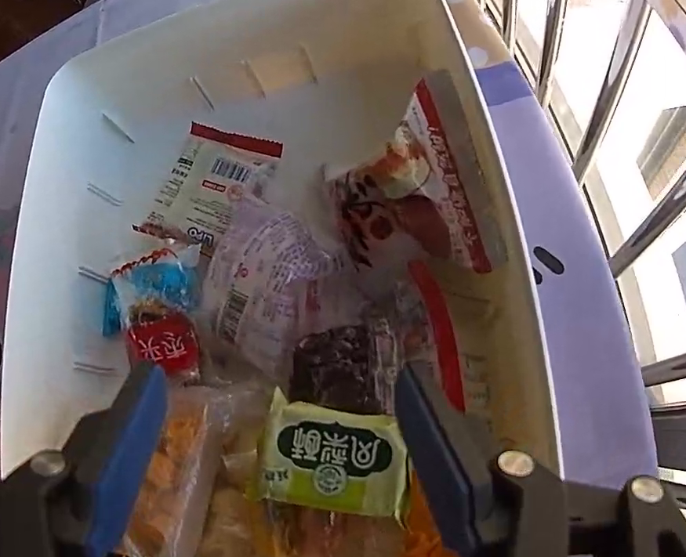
Operator: The green packet located at [330, 461] — depth?
Robot: 17.5 centimetres.
Operator: What's the depth of the surface at [590, 508] in this frame?
Robot: 7.3 centimetres.
Operator: From where this photo was taken, how far away is the white bin located at [27, 254]?
Robot: 22.1 centimetres.
Operator: Looking at this photo, would you say the surface at [471, 294] is nearer to the camera than the surface at [255, 247]?
Robot: Yep.
Operator: Checking: how far is the green packet located at [330, 461] from the white bin located at [27, 254]?
Robot: 19.3 centimetres.
Operator: Farther one, the surface at [562, 412] or the surface at [160, 407]?
Robot: The surface at [562, 412].
